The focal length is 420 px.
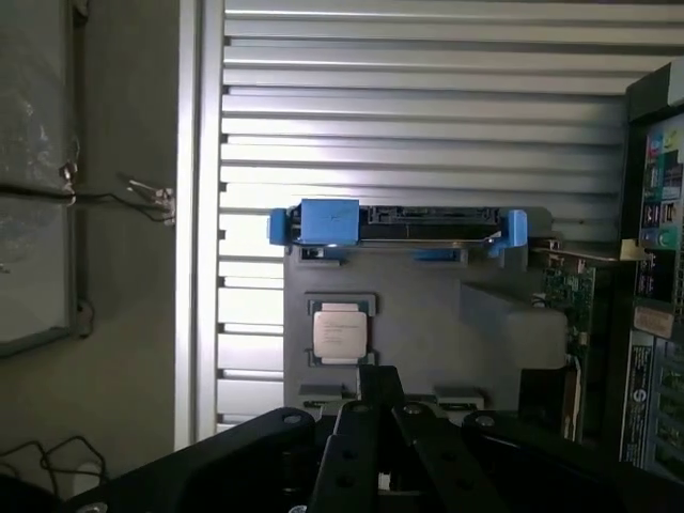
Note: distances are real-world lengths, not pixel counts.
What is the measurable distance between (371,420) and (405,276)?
247 mm

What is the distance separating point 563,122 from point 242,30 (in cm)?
27.6

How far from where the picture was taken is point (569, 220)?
0.346 metres

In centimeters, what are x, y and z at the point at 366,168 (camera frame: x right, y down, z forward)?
(2.1, -7.7, 34.9)

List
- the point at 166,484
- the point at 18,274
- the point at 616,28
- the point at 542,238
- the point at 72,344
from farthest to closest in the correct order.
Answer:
the point at 72,344
the point at 18,274
the point at 616,28
the point at 542,238
the point at 166,484

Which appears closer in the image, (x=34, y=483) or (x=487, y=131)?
(x=487, y=131)

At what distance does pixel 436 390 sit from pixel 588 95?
0.271 m

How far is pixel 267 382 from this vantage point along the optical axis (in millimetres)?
360

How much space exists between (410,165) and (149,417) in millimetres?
1185

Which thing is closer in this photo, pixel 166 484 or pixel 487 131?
pixel 166 484

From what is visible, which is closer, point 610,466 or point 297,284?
point 610,466

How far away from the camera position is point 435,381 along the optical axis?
346 mm

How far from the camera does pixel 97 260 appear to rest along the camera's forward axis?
119.3 centimetres

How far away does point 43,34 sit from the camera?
41.46 inches

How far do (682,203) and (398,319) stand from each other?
0.702 feet

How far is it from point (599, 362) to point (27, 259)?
1233 mm

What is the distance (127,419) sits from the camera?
1.216 m

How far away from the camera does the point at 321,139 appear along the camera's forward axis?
1.146 ft

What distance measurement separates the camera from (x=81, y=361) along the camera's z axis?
1214 millimetres

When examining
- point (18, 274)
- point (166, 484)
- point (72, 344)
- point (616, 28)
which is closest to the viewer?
point (166, 484)

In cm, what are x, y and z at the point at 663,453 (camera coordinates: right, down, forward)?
(24.8, 14.8, 32.1)

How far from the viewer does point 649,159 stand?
31.6 cm

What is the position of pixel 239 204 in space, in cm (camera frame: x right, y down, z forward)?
(-8.5, -4.8, 35.4)
